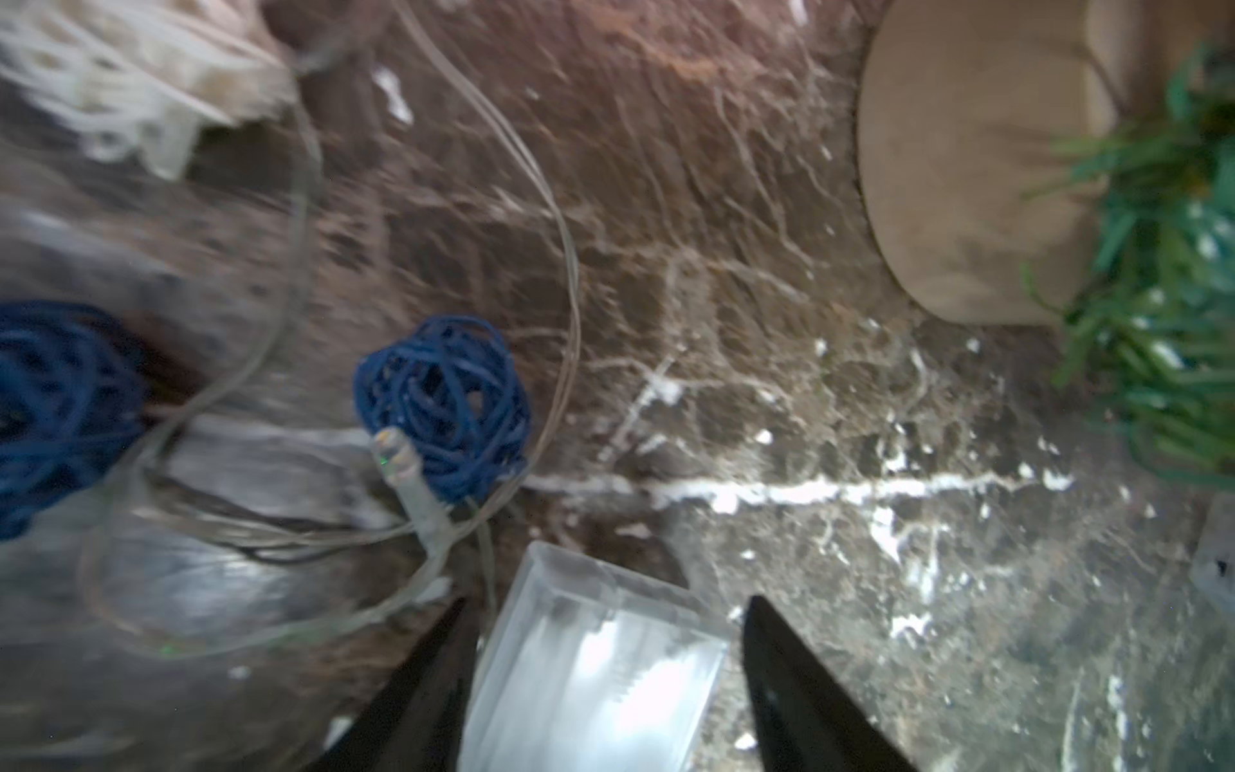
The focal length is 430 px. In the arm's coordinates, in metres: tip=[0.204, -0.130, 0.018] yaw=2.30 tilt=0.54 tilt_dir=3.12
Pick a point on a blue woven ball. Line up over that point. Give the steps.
Blue woven ball: at (444, 409)
Where the gripper would land: (588, 590)
Offset right in the picture ≈ -0.032 m
Offset up in the picture ≈ 0.045 m
Picture right, in the arm's axes = (cos(yaw), sin(yaw)) = (cos(2.30), sin(2.30)) = (-0.666, 0.746)
Picture up, in the arm's axes = (-sin(yaw), cos(yaw)) = (-0.746, -0.666)
Move = offset right * picture right + offset up * picture up = -0.032 * (-0.666, 0.746) + 0.045 * (-0.746, -0.666) = (-0.012, -0.054) m
Target = tip + move = (0.204, -0.130) + (-0.012, -0.054) = (0.192, -0.184) m
Distance to move = sqrt((-0.012)^2 + (-0.054)^2) = 0.055 m
Lined up to begin with (within 0.02 m)? 0.055 >= 0.02, so no
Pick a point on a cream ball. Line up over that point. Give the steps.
Cream ball: at (126, 59)
Where the gripper would land: (588, 590)
Offset right in the picture ≈ -0.076 m
Offset up in the picture ≈ 0.097 m
Picture right, in the arm's axes = (cos(yaw), sin(yaw)) = (cos(2.30), sin(2.30)) = (-0.666, 0.746)
Picture up, in the arm's axes = (-sin(yaw), cos(yaw)) = (-0.746, -0.666)
Move = offset right * picture right + offset up * picture up = -0.076 * (-0.666, 0.746) + 0.097 * (-0.746, -0.666) = (-0.022, -0.121) m
Target = tip + move = (0.204, -0.130) + (-0.022, -0.121) = (0.182, -0.251) m
Distance to move = sqrt((-0.022)^2 + (-0.121)^2) = 0.123 m
Lined up to begin with (within 0.02 m)? 0.123 >= 0.02, so no
